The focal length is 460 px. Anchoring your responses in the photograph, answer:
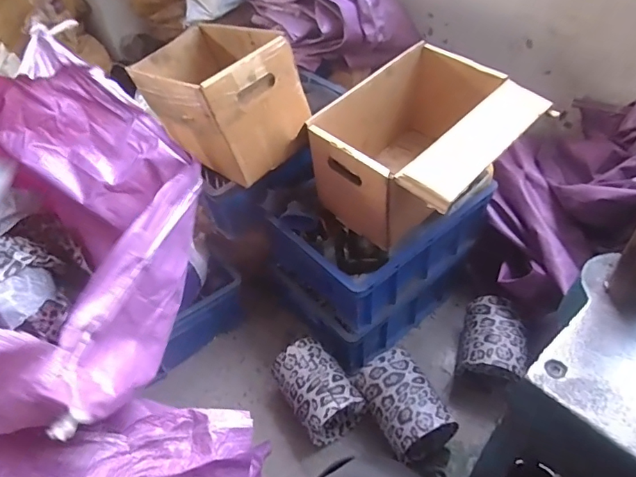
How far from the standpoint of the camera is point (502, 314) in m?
0.937

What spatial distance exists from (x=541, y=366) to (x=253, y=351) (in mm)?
672

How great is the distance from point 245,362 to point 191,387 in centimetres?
12.5

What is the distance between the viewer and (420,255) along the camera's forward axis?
0.885 metres

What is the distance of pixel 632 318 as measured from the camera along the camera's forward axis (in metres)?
0.539

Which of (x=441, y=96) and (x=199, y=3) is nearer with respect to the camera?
(x=441, y=96)

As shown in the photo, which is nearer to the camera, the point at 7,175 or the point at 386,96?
the point at 7,175

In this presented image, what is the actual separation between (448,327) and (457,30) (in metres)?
0.764

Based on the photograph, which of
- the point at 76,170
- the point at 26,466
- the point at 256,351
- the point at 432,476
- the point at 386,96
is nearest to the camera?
the point at 26,466

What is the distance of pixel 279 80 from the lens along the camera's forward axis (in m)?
0.803

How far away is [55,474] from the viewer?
1.590 ft

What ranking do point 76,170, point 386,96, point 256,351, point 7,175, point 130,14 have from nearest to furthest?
point 7,175 → point 76,170 → point 386,96 → point 256,351 → point 130,14

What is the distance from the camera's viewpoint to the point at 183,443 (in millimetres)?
573

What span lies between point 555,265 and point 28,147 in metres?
0.883

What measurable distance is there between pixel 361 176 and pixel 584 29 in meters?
0.669

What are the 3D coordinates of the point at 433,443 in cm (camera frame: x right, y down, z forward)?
(21.4, 38.1, 86.8)

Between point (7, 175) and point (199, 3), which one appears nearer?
point (7, 175)

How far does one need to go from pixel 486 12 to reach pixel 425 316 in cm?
75.7

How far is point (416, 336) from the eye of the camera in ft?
3.456

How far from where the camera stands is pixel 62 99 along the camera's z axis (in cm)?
62.0

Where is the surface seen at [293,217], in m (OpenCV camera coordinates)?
(-0.048, -0.040, 0.906)

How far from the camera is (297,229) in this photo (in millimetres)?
905

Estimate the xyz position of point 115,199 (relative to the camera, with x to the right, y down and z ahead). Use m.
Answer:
(-0.294, -0.056, 0.664)
